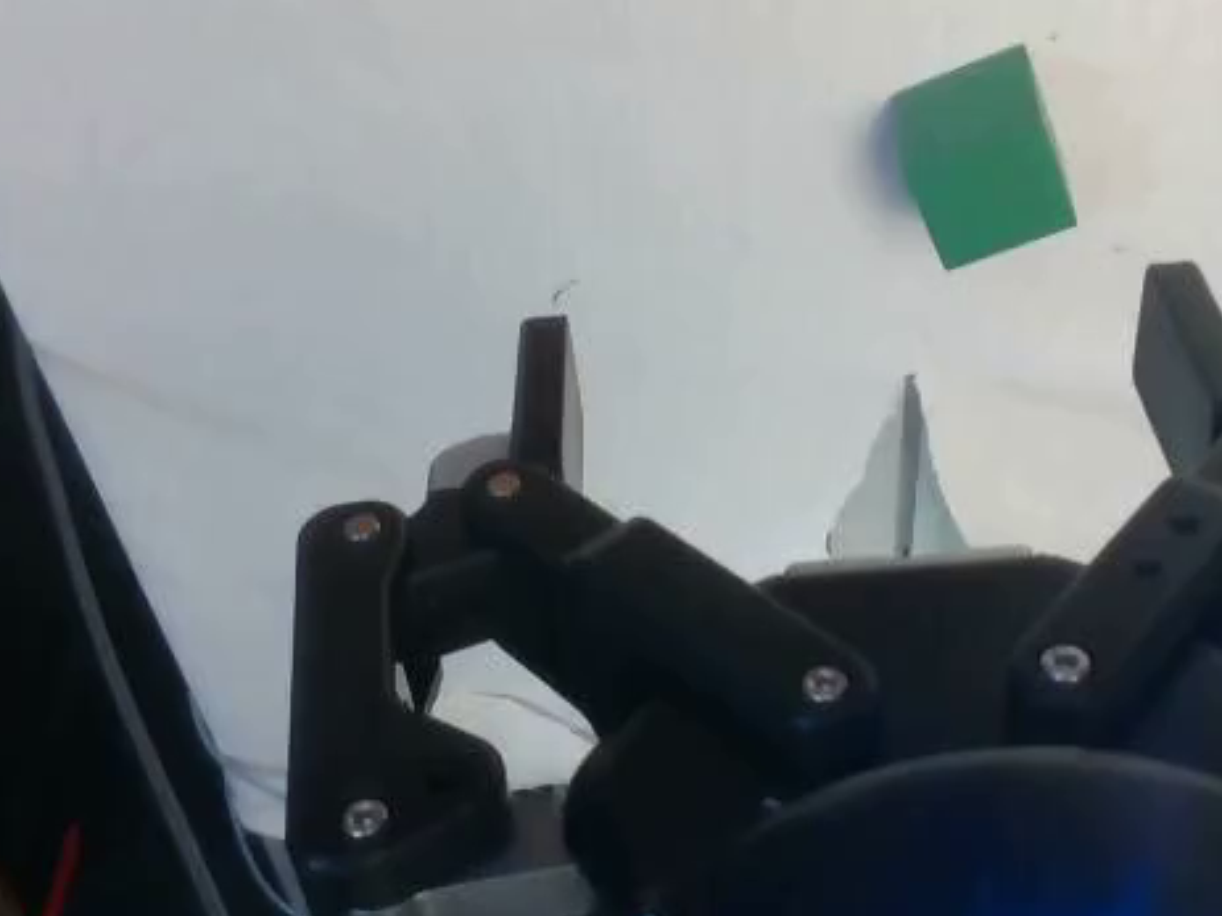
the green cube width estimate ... 5.1 centimeters.
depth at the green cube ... 56.4 centimeters.
